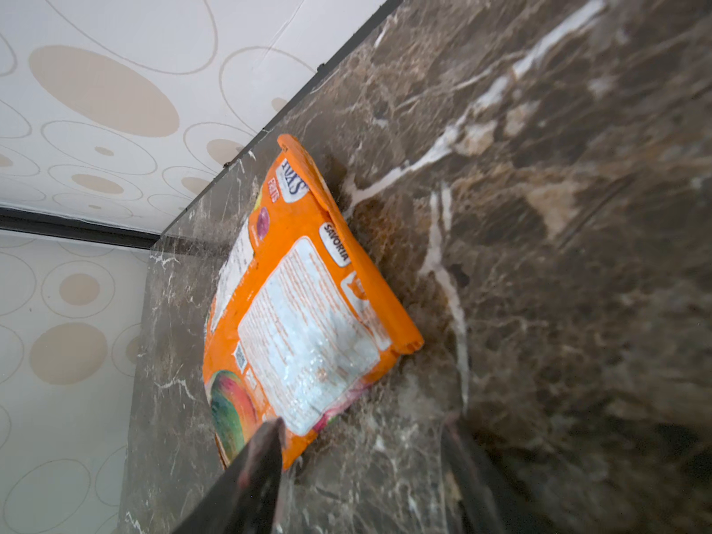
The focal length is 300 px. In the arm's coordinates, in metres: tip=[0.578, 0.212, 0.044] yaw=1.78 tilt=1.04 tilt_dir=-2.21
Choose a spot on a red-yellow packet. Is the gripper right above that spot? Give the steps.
Red-yellow packet: at (309, 329)
Spot straight below the gripper: (406, 421)
Offset right in the picture ≈ -0.023 m
Offset up in the picture ≈ 0.031 m
Picture right, in the arm's axes = (cos(yaw), sin(yaw)) = (cos(1.78), sin(1.78)) = (-0.208, 0.978)
Picture up, in the arm's axes = (-sin(yaw), cos(yaw)) = (-0.978, -0.208)
Move = offset right × picture right + offset up × picture up = -0.023 × (-0.208, 0.978) + 0.031 × (-0.978, -0.208) = (-0.026, -0.029) m
Target = tip + move = (0.578, 0.212) + (-0.026, -0.029) = (0.552, 0.183) m
Distance to move = √((-0.026)² + (-0.029)²) = 0.039 m
Lined up (within 0.02 m)? 0.039 ≥ 0.02, so no
